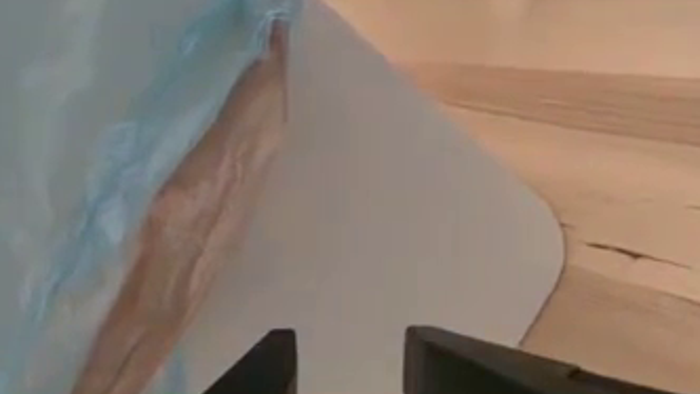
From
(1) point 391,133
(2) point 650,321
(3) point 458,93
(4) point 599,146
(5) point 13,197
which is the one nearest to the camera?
(5) point 13,197

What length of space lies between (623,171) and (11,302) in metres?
0.256

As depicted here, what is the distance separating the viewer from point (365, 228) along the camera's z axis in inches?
8.39

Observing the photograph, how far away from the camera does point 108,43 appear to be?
0.129 m

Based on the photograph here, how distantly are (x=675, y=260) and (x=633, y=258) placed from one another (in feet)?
0.052

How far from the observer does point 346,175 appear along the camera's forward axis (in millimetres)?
201

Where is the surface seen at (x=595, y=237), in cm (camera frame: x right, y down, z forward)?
(10.4, 1.8, 30.2)

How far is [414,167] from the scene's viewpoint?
0.740 feet

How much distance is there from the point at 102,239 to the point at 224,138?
0.032 metres

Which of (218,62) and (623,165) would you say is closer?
(218,62)

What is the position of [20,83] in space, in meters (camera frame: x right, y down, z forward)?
(-0.063, -0.022, 0.124)

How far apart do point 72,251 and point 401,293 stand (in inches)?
5.11

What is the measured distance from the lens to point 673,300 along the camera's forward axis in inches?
10.76

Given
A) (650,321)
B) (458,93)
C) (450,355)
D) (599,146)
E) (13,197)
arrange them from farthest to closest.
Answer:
(458,93) → (599,146) → (650,321) → (13,197) → (450,355)

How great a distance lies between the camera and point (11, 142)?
0.125m

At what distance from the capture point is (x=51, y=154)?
127mm

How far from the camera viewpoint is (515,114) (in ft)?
1.146

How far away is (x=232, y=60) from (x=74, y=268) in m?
0.052

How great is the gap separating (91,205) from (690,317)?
0.754ft

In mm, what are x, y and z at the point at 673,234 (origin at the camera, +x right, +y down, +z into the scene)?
(128, 16, 282)

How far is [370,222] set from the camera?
0.702 ft

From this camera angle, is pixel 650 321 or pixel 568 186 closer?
pixel 650 321

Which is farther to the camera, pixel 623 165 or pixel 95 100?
pixel 623 165
